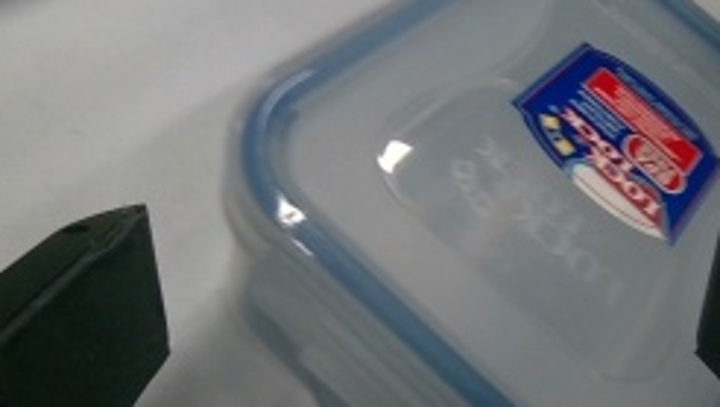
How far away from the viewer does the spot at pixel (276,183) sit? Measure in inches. 3.6in
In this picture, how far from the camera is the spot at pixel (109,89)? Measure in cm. 15.4cm
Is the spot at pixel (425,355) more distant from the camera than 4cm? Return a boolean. true
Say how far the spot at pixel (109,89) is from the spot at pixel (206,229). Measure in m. 0.043m
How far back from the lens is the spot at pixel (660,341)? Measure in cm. 8.8cm
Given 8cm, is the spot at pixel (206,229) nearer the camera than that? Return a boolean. false
